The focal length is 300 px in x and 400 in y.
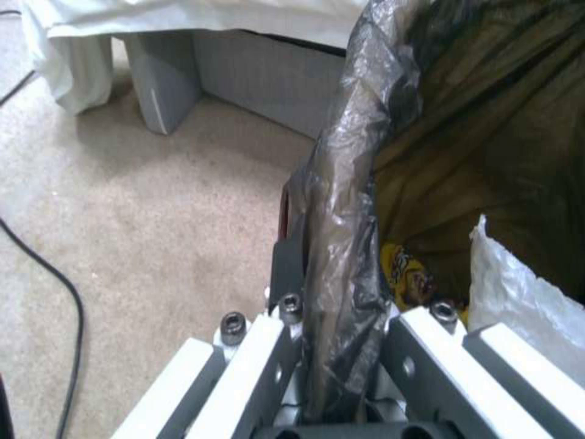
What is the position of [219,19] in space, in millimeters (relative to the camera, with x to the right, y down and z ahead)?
(-111, -237, 460)

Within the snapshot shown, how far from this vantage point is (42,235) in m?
0.479

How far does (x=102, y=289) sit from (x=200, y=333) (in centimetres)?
16.1

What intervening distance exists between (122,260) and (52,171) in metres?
0.222

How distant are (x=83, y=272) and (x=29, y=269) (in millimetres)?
78

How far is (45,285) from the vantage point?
0.439 metres

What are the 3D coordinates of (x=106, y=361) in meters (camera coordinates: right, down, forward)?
(-0.251, 0.142, 0.401)

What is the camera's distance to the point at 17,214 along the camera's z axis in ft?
1.617

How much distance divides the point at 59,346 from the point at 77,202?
0.664 feet

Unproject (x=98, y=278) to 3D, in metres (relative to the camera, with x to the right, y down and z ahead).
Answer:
(-0.297, 0.065, 0.454)

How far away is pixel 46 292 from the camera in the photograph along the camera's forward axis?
43.3 centimetres

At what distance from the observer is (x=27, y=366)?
0.385 meters

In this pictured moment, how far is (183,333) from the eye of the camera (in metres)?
0.432

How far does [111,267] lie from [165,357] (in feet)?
0.487

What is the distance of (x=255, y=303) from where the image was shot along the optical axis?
473mm

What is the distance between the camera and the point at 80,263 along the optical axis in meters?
0.463

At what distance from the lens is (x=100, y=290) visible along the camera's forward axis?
44.6 cm
